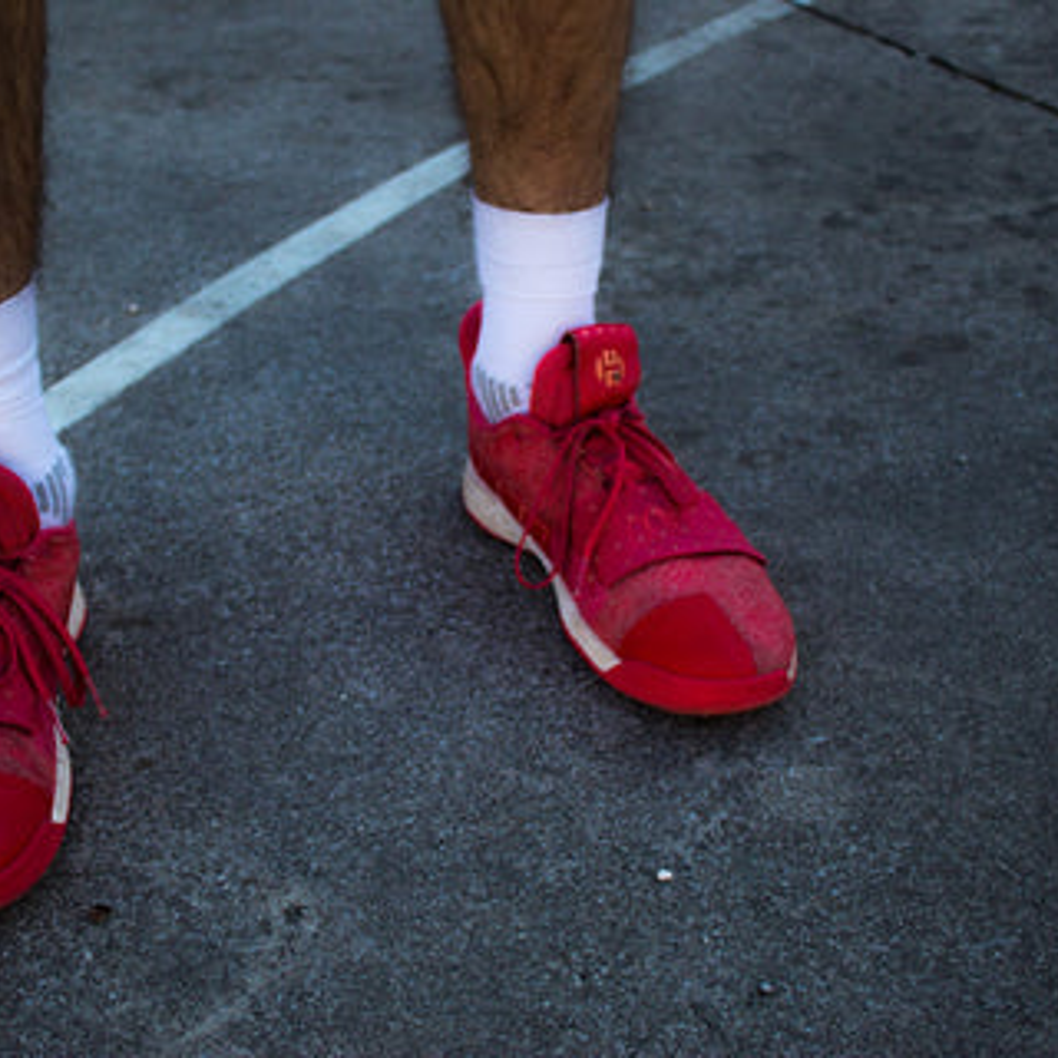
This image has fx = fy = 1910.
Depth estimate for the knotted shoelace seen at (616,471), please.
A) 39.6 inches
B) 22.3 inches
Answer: A) 39.6 inches
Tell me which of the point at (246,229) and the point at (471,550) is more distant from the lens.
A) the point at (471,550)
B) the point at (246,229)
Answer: B) the point at (246,229)
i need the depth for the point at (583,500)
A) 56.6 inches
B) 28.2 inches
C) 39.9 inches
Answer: C) 39.9 inches
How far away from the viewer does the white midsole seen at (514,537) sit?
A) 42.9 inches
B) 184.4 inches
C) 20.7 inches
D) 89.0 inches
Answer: A) 42.9 inches
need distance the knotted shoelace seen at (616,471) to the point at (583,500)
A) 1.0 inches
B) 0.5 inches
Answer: A) 1.0 inches
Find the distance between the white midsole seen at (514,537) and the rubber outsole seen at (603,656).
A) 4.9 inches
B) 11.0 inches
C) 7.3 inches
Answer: A) 4.9 inches
